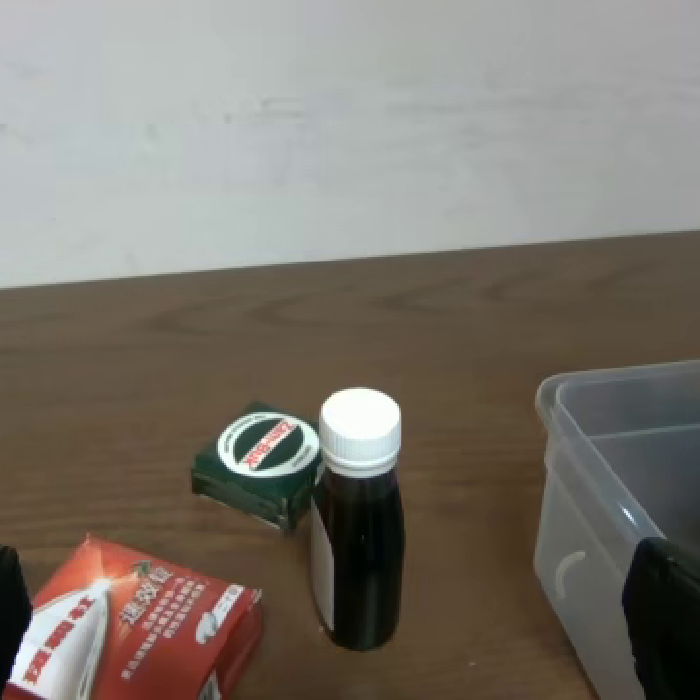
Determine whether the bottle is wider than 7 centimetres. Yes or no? no
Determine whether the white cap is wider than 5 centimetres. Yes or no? no
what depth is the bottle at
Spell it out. twenty-three centimetres
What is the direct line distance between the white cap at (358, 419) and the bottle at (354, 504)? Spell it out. three centimetres
